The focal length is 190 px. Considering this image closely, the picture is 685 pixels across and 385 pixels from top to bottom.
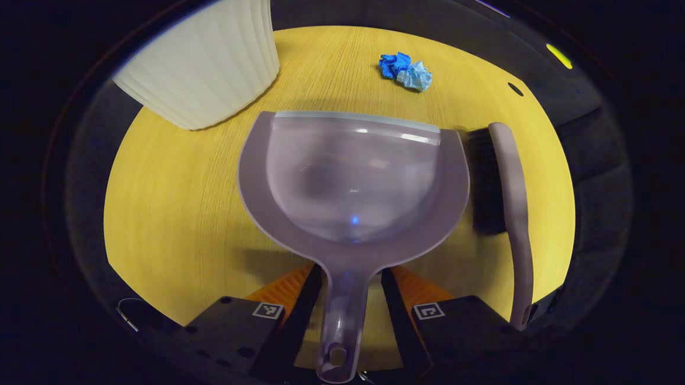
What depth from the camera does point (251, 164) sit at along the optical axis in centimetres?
14.1

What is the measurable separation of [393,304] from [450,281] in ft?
0.337

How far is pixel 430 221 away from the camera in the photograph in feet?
0.452

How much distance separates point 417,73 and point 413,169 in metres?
0.155

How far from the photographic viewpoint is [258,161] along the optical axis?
0.149m

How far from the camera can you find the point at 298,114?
0.157 meters

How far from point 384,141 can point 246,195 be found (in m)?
0.127

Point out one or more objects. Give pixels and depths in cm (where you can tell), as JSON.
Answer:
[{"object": "dustpan", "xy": [353, 179], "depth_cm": 15.9}, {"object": "trash", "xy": [405, 71], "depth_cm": 18.2}, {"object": "small broom", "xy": [511, 203]}, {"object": "white ribbed garbage bin", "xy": [202, 68]}, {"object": "worktop", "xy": [179, 209]}]

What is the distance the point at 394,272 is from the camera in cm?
11.6

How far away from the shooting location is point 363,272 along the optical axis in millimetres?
108

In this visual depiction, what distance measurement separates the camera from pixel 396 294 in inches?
3.66

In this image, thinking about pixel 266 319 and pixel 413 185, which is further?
pixel 413 185

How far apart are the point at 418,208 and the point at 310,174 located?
0.325ft

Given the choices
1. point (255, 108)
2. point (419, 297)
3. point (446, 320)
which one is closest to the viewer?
point (446, 320)

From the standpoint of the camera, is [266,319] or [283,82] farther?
[283,82]

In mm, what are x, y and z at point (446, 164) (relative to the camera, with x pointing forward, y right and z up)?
(151, 95, 31)

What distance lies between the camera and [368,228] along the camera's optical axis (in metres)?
0.149

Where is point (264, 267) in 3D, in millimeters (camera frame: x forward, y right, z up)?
(147, -71, -76)
